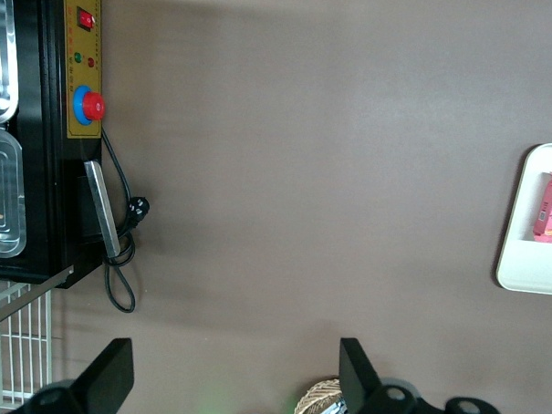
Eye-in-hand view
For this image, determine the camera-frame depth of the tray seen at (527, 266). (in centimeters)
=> 61.6cm
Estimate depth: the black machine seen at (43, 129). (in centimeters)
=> 46.7cm
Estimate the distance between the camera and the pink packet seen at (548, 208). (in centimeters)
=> 56.9cm
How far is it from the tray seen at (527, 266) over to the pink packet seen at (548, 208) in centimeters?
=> 11.2cm
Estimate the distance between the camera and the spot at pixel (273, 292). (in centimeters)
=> 65.0cm
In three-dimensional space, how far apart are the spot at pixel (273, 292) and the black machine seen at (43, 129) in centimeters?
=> 43.9cm
